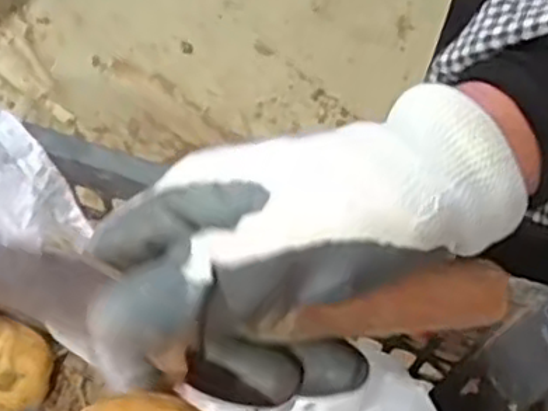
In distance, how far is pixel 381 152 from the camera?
10.12 inches

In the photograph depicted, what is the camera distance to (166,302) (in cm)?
21.8

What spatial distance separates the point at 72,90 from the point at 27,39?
7.6cm

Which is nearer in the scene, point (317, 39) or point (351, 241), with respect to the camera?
point (351, 241)

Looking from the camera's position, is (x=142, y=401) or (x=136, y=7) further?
(x=136, y=7)

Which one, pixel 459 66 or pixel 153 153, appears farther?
pixel 153 153

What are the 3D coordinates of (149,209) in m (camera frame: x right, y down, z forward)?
(-0.037, 0.001, 0.257)

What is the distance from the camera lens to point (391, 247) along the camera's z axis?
251 millimetres

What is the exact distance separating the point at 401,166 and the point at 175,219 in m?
0.069

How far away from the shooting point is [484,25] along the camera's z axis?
0.298 m

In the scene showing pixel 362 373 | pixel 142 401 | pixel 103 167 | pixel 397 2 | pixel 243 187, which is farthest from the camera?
pixel 397 2

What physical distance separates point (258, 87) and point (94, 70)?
168mm

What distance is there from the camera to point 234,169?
0.258 metres

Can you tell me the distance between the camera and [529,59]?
11.19 inches

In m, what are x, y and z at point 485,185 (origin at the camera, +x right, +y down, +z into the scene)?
(0.064, -0.006, 0.263)

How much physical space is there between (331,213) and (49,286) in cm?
8.1

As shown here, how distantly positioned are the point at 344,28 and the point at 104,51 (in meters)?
0.256

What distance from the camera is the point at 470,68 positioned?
30.1 cm

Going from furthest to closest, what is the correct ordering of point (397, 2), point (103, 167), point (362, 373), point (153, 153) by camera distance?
point (397, 2)
point (153, 153)
point (103, 167)
point (362, 373)

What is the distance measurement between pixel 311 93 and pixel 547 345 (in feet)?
1.545

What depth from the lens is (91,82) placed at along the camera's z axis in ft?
2.767

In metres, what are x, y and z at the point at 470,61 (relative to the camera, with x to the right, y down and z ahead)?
(0.069, -0.051, 0.301)

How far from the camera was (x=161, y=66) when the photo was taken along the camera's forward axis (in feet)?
2.810
